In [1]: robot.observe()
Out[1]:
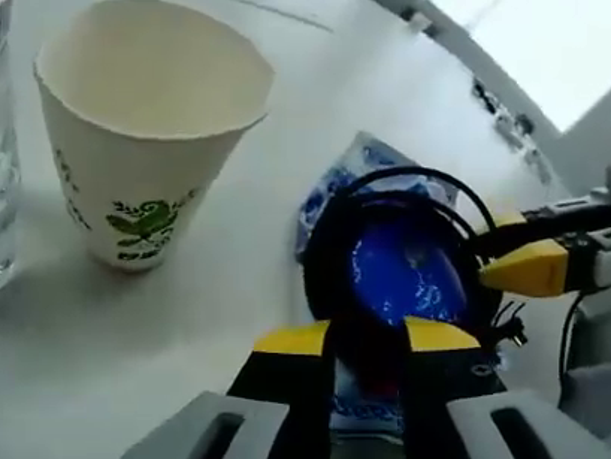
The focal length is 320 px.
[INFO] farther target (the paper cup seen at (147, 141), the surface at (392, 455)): the surface at (392, 455)
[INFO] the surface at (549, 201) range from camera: 0.67 m
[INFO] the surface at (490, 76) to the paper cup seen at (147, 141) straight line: 2.56 m
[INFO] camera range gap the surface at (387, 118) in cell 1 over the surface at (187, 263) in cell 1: 0.20 m
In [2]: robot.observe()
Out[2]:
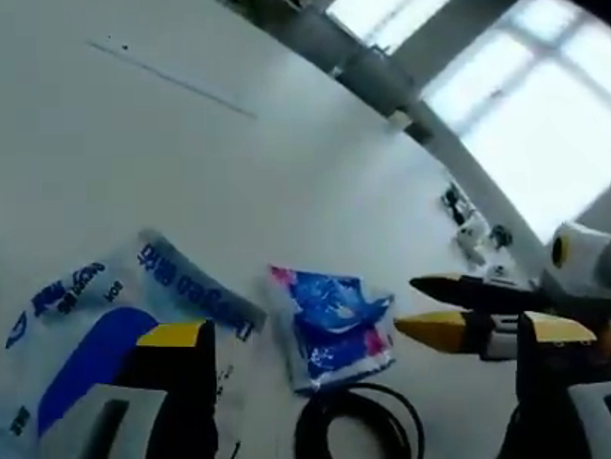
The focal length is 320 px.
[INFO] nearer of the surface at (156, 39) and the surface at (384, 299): the surface at (384, 299)
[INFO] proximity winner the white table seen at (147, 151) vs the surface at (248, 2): the white table seen at (147, 151)
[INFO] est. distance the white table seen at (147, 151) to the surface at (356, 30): 3.70 m
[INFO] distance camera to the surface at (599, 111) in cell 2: 1.38 m
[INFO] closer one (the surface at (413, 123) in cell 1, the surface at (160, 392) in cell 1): the surface at (160, 392) in cell 1
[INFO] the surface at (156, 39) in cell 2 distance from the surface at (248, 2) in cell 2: 3.68 m
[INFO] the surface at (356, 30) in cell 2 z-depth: 3.13 m
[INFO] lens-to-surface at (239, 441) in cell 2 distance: 0.16 m
